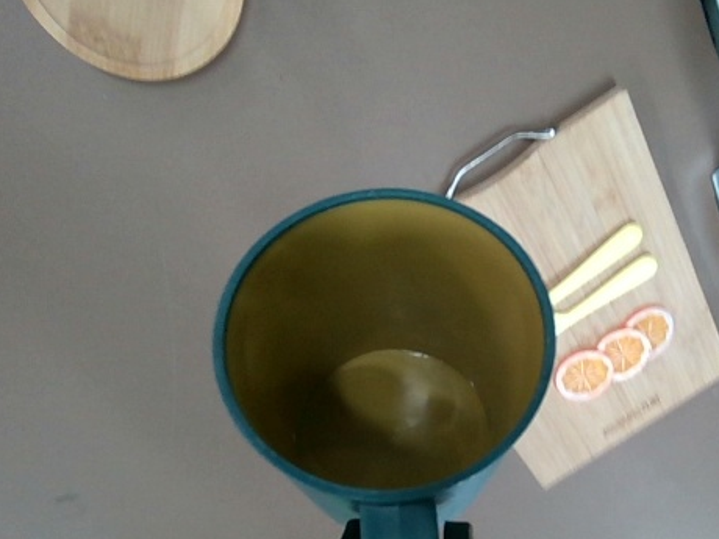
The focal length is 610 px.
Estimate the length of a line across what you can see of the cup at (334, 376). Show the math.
Physical span ~ 7.6 cm
Endpoints: (215, 320), (502, 455)
Span in the image = sqrt((502 - 215)**2 + (455 - 320)**2) = 317 px
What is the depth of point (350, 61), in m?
0.435
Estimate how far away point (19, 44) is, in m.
0.384
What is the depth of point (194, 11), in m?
0.390
